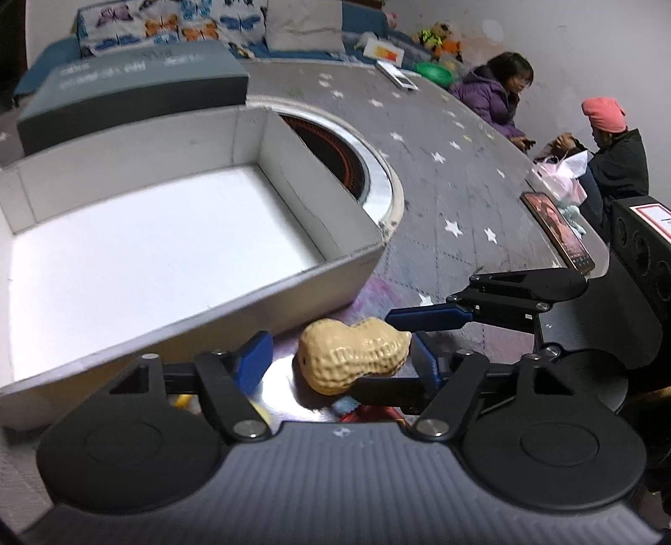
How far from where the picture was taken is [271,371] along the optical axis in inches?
7.25

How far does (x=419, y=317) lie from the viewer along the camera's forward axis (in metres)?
0.200

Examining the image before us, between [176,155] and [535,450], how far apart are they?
0.301 m

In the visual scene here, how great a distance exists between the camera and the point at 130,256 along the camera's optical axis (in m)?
0.197

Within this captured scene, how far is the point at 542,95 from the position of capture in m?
1.575

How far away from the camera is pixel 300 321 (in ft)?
0.660

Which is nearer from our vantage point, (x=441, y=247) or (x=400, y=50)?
(x=441, y=247)

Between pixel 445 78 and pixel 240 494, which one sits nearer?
pixel 240 494

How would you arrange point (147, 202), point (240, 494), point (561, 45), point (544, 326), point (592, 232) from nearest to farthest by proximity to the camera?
point (240, 494)
point (544, 326)
point (147, 202)
point (592, 232)
point (561, 45)

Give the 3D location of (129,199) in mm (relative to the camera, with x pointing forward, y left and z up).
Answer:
(228, 190, 55)

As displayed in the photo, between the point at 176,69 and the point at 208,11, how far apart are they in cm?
161.5

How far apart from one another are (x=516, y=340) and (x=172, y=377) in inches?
11.17

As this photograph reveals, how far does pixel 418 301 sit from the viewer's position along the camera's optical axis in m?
0.253

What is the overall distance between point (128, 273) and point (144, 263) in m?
0.015

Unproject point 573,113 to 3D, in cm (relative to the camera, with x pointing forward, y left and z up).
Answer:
(145.4, -149.5, 95.6)

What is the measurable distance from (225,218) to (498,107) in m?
1.506

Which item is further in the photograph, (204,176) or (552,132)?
(552,132)

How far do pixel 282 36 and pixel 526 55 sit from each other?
1.631m

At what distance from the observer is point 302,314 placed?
7.61 inches

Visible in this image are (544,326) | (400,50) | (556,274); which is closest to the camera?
(544,326)

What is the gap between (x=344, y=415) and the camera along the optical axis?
0.177m

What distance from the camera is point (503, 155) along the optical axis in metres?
0.556

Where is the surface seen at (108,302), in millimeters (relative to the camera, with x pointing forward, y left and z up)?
(170, 161, -29)
